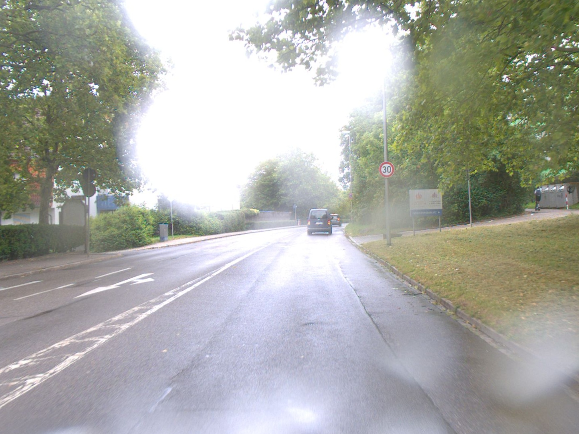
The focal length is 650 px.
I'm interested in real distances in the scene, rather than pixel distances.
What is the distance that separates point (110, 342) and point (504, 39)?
19.3 feet

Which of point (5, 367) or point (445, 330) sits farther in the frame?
point (445, 330)

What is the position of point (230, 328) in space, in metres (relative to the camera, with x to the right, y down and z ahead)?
(-0.81, 1.47, 8.93)

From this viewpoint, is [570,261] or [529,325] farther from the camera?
[570,261]

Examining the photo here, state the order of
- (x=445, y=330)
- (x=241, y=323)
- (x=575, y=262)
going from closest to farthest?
(x=445, y=330) → (x=241, y=323) → (x=575, y=262)

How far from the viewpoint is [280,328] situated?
883 centimetres

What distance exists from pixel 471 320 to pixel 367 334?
1913 millimetres

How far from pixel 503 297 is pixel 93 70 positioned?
15.7m

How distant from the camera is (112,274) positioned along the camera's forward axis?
745 inches

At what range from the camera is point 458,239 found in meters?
23.4

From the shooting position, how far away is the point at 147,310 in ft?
34.7

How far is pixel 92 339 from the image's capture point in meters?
8.23

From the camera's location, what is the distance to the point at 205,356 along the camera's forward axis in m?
7.14

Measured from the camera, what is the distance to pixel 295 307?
438 inches

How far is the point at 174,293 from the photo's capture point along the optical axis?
12944 mm

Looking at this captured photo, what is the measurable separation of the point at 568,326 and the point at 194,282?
9330 mm

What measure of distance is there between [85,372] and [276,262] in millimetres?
14523

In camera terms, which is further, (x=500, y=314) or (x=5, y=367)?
(x=500, y=314)

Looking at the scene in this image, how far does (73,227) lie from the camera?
96.8 ft

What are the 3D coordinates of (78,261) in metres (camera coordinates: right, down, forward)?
(-8.01, 1.62, 24.90)

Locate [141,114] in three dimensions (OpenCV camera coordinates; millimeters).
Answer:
(-5465, -3615, 24107)

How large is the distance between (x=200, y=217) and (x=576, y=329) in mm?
47791

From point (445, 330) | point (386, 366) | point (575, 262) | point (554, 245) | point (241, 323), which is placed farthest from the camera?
point (554, 245)
